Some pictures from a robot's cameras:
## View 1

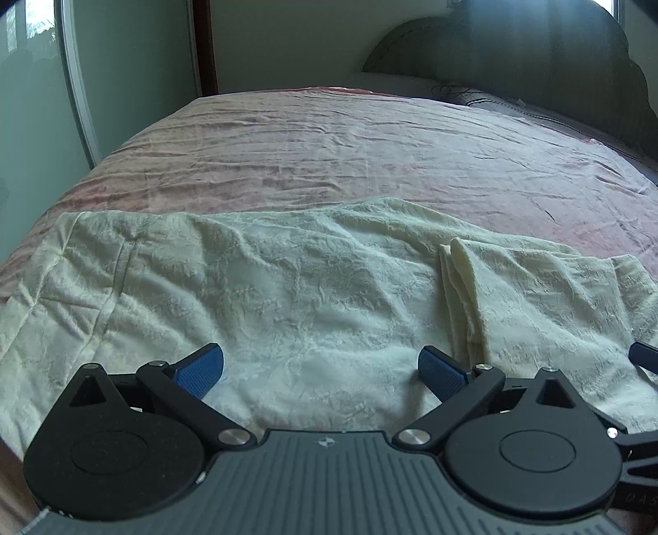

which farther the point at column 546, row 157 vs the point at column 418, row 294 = the point at column 546, row 157
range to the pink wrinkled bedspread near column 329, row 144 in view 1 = 37 cm
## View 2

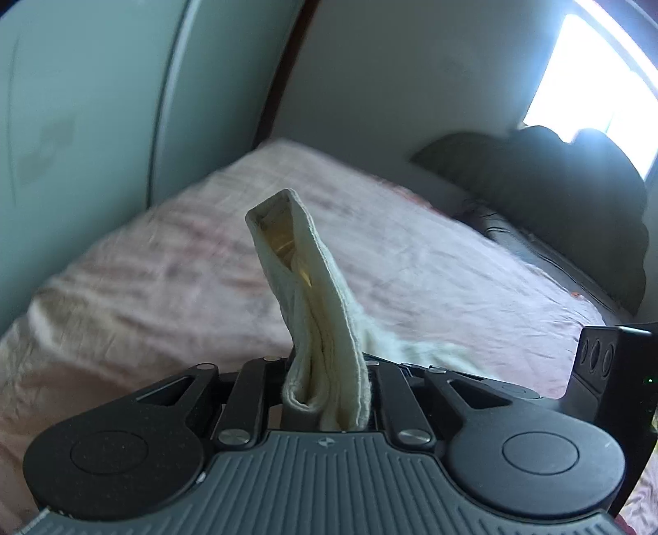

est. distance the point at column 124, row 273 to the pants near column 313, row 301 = 26 cm
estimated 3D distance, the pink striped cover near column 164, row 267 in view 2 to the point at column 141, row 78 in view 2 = 57 cm
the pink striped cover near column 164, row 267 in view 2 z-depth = 30 cm
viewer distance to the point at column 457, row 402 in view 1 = 8 cm
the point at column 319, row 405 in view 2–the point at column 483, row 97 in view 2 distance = 164 cm
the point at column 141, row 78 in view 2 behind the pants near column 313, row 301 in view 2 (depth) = 40 cm
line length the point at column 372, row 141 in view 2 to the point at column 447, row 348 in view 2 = 133 cm
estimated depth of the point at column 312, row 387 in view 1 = 14 cm
